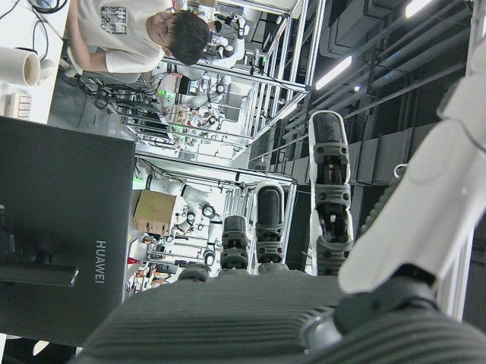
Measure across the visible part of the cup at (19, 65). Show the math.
Actual size ≈ 8.4 cm
Endpoints: (17, 84), (21, 49)
Size in the image = √((21 - 17)² + (84 - 49)²) = 35 px
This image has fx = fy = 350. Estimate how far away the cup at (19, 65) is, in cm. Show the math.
Distance = focal length · actual size / size in the image = 350 · 8.4 / 35 = 84.0 cm
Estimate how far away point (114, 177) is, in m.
0.663
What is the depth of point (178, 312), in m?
0.082
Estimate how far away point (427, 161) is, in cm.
7.6
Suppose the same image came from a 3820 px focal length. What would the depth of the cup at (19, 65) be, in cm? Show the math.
Distance = focal length · actual size / size in the image = 3820 · 8.4 / 35 = 916.8 cm
